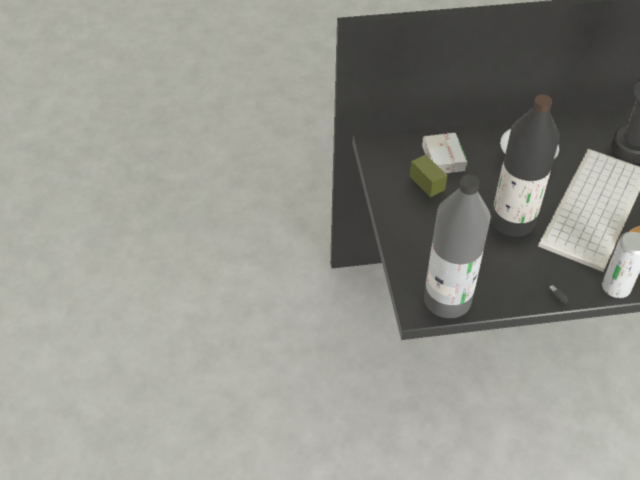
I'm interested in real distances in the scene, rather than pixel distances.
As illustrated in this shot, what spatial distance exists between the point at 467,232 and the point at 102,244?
144.5cm

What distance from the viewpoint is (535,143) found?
161.1 centimetres

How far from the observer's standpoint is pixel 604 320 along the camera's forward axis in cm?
247.9

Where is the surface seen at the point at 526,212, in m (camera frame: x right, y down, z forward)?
(0.394, -0.052, 1.739)

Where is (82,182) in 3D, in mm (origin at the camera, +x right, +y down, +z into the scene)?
(-729, -177, 2800)

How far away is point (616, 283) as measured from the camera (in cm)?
166.4

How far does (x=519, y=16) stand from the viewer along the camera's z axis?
2.009 m

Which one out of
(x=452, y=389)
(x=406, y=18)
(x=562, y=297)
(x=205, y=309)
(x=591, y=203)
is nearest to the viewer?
(x=562, y=297)

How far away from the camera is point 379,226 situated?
5.924 feet

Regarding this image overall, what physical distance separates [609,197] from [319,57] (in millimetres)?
1586

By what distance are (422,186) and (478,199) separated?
1.310ft

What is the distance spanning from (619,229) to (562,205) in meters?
0.119

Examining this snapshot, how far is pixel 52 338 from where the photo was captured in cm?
242.4

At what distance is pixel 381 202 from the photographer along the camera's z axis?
1848 millimetres

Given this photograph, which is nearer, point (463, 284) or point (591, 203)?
point (463, 284)

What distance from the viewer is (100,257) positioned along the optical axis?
2607 mm

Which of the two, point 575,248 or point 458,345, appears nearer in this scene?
point 575,248
